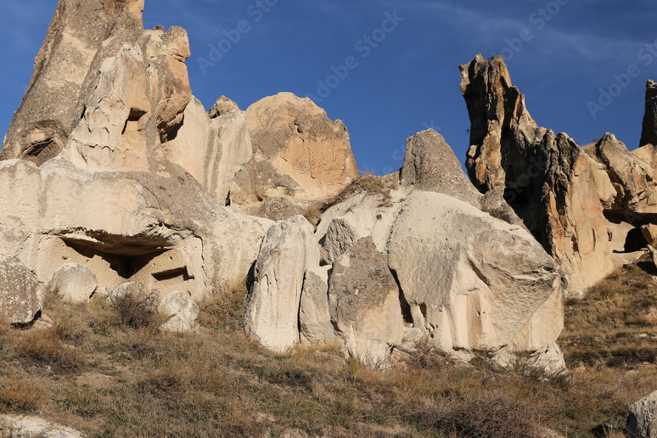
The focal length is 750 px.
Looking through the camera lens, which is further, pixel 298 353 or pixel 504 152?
pixel 504 152

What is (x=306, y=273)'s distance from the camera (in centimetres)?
1229

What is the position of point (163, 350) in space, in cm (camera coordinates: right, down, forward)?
(-224, 178, 1018)

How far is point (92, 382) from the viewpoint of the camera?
344 inches

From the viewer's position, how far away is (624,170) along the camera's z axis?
2621 cm

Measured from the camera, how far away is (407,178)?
14337mm

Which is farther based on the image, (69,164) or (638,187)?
(638,187)

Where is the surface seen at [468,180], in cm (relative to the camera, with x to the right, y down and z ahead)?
(266, -74, 1447)

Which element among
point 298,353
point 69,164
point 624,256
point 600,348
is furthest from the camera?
point 624,256

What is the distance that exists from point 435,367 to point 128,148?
7.36m

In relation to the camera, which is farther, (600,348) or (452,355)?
(600,348)

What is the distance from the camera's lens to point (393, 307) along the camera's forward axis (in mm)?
12031

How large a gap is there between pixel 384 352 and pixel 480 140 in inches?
856

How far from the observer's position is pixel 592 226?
2438 centimetres

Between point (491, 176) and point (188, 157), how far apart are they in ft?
50.0

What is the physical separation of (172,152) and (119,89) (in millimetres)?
3192

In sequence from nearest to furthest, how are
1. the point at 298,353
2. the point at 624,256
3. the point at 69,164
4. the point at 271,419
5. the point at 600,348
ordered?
the point at 271,419 < the point at 298,353 < the point at 69,164 < the point at 600,348 < the point at 624,256

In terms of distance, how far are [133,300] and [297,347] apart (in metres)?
2.79

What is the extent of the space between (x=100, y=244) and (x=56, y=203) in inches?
48.9

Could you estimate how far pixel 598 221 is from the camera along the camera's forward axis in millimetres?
24531

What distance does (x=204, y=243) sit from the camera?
1425cm

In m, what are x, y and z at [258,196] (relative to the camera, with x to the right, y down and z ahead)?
(-1.89, -0.61, 20.15)

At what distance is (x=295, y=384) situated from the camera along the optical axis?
9634mm
